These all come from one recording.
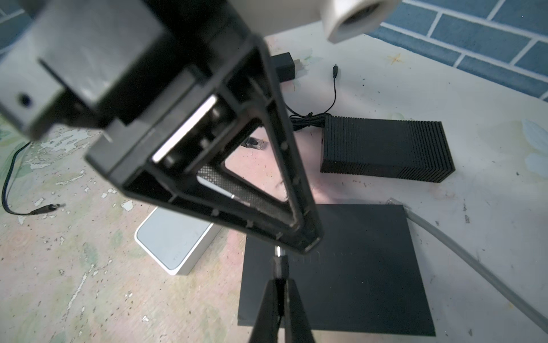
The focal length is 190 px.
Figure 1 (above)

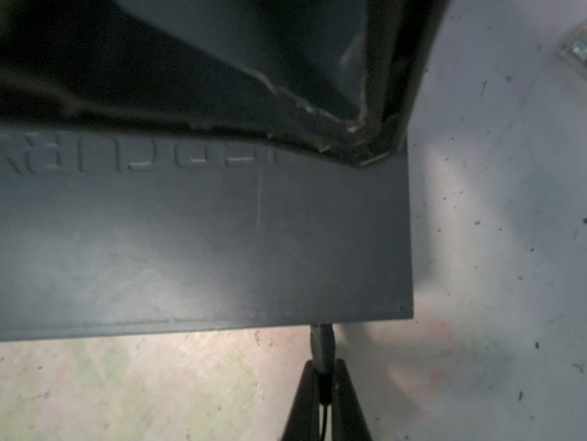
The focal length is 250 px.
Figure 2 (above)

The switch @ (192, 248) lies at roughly 8.3 cm from the camera.
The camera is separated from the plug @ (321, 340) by 8.6 cm.
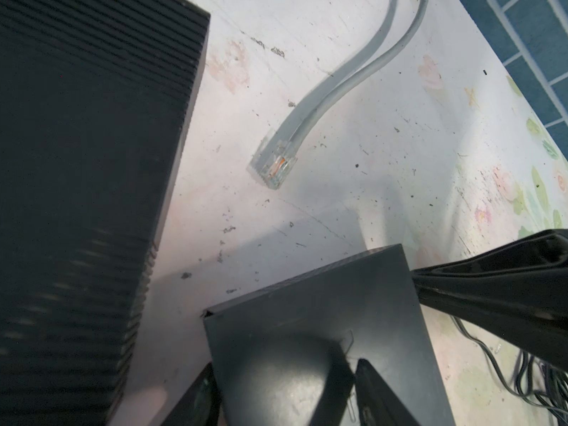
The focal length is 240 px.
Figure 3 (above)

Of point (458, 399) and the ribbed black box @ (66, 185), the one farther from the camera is point (458, 399).
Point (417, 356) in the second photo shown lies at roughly 9.6 cm from the camera.
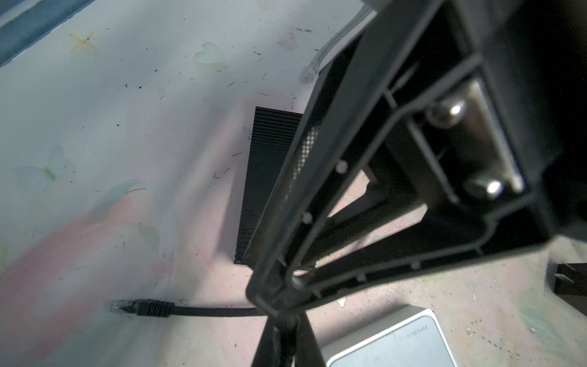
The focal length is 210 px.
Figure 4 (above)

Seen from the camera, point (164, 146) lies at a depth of 20.9 cm.
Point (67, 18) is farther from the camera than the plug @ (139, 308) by 8.7 cm.
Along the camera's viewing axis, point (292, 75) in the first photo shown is 32.7 cm out.
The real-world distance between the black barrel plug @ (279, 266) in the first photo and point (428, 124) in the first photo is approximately 25.6 cm.
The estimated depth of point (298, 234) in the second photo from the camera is 7.9 cm.
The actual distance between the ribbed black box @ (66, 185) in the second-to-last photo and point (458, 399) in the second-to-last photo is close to 23.4 cm.
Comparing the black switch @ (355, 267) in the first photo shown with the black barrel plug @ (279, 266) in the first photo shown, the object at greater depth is the black switch.
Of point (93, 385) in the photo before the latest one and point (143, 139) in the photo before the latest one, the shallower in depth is point (93, 385) in the photo before the latest one.
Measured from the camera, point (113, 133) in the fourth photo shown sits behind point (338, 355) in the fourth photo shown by 5.0 cm.
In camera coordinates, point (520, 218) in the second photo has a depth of 9.4 cm.
